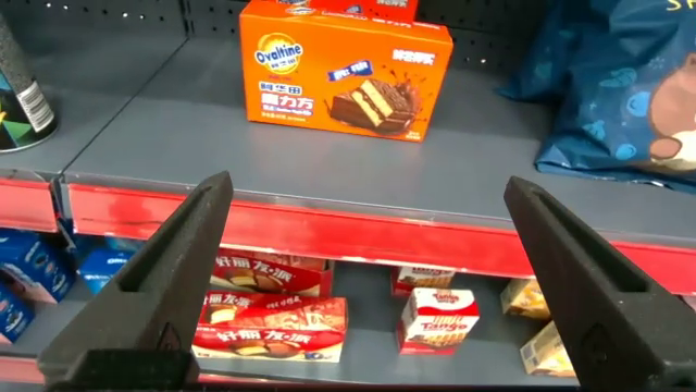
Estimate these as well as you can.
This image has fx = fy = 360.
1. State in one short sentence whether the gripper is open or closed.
The gripper is open.
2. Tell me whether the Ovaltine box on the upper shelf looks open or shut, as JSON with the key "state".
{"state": "shut"}
3. Depth to the spot at pixel <411, 157>, please. I need it in inches. Round it.
The camera is separated from the spot at pixel <411, 157> by 14 inches.
4. Say the depth of the orange box at <347, 66>. I need it in inches. Round it.
Relative to the camera, the orange box at <347, 66> sits at a depth of 13 inches.
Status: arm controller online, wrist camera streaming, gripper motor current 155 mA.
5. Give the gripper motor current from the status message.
155 mA
6. How far off is the spot at pixel <334, 60> from whoever took this picture? I need it in inches. Round it.
Seen from the camera, the spot at pixel <334, 60> lies at a depth of 13 inches.
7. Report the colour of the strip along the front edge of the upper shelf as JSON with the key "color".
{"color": "red"}
8. what is distance between the orange box at <347, 66> and the spot at pixel <158, 160>
I need it in inches. Round it.
Taking depth into account, the orange box at <347, 66> and the spot at pixel <158, 160> are 8 inches apart.
